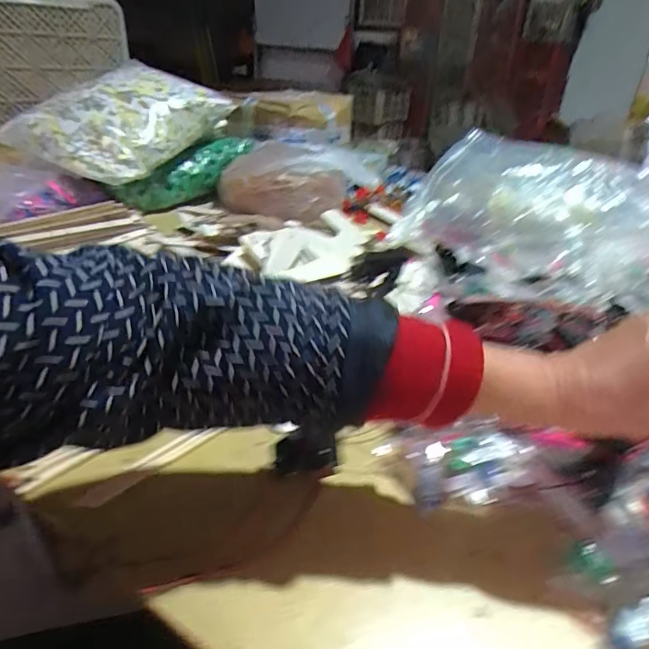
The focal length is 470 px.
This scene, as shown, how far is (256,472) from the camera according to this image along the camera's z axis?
39.4 cm

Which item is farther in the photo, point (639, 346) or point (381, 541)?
point (381, 541)

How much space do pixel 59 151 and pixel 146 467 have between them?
0.627 m

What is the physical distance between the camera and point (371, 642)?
28.8cm

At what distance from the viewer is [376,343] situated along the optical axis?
27.9 centimetres

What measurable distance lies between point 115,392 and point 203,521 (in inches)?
6.27

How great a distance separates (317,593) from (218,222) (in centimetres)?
68.3

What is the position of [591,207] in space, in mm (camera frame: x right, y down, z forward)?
(396, -172, 699)

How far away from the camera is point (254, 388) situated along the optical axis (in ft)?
0.897

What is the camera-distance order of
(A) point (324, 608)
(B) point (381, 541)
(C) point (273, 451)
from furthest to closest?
(C) point (273, 451)
(B) point (381, 541)
(A) point (324, 608)

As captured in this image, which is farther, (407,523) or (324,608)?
(407,523)

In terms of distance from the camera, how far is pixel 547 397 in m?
0.287

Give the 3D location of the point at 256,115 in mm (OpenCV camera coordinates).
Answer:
(-150, -461, 1045)

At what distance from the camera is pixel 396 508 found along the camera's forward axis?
14.75 inches

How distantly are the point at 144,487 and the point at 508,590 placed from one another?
0.279m

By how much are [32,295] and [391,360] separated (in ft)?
0.608

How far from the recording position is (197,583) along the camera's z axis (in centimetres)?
31.3

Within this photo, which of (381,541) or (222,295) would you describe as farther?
(381,541)

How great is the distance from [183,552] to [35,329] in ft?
0.656

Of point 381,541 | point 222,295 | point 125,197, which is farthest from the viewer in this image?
point 125,197

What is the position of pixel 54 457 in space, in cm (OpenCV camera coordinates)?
(-22.3, 10.9, 38.9)

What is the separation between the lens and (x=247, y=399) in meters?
0.274

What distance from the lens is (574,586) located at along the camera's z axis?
1.051ft
